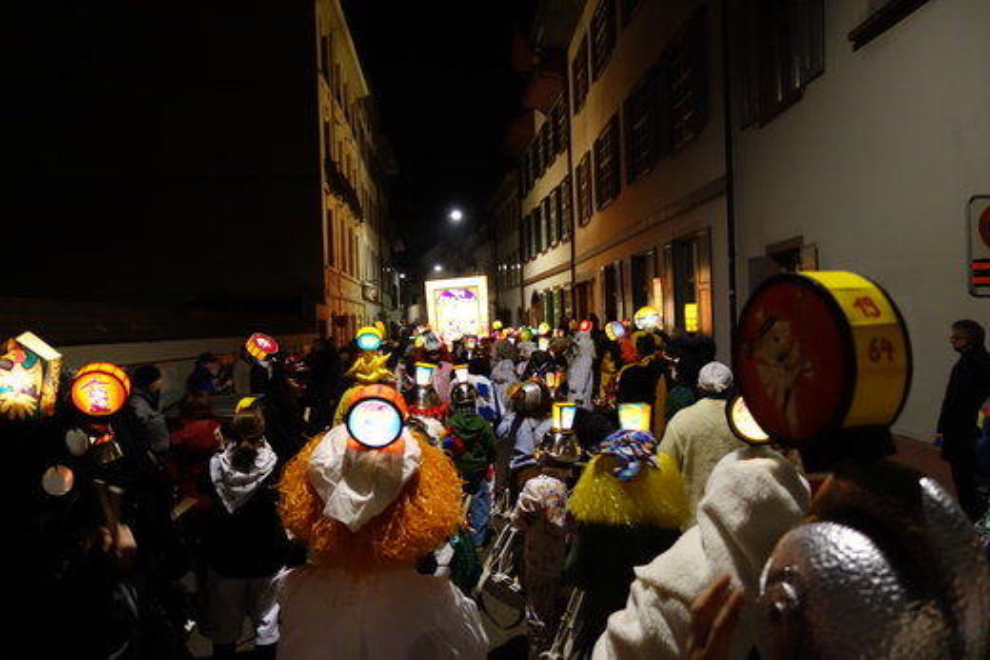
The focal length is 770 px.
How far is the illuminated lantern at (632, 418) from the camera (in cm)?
330.0
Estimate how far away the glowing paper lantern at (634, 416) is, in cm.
330.0
